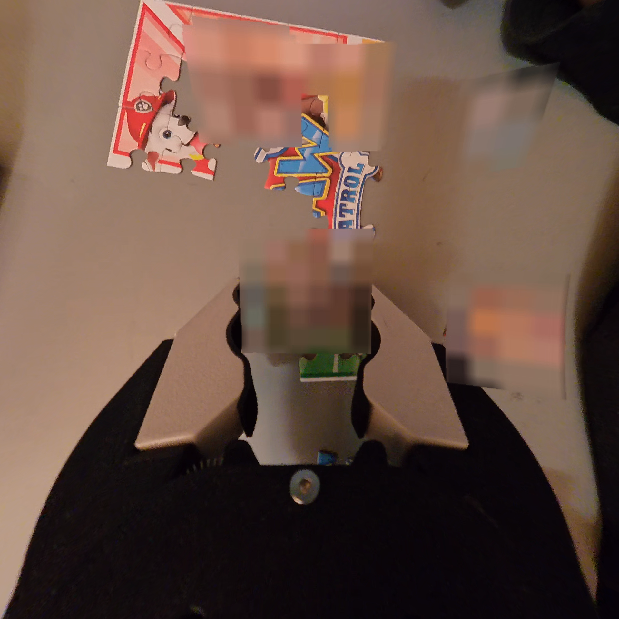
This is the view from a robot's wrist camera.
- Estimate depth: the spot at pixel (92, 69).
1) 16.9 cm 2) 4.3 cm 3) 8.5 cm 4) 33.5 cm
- 1
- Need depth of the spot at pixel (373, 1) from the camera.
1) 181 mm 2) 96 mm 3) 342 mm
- 1
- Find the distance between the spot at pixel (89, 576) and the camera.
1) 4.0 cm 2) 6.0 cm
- 1
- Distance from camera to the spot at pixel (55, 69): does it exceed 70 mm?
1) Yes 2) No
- 1
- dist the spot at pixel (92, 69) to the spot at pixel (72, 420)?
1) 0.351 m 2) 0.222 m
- 2
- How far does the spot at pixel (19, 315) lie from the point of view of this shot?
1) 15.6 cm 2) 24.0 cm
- 1
